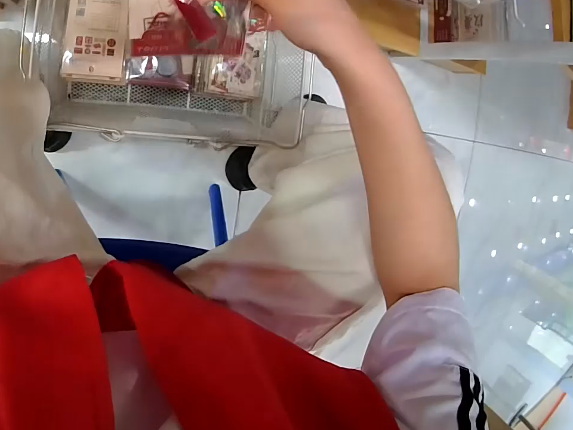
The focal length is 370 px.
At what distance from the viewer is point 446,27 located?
70.9 cm

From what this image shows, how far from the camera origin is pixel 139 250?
0.488 m

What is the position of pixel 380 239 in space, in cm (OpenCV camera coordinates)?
(7.9, 2.2, 29.8)

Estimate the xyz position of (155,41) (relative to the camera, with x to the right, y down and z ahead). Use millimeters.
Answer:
(-100, -140, 259)

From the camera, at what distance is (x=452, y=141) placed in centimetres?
101.3

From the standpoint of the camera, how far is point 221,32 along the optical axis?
27.4cm

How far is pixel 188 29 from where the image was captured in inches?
10.28

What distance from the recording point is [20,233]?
244 mm

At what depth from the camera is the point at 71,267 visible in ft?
0.705

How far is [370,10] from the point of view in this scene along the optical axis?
0.673m

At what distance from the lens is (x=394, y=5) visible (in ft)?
2.210
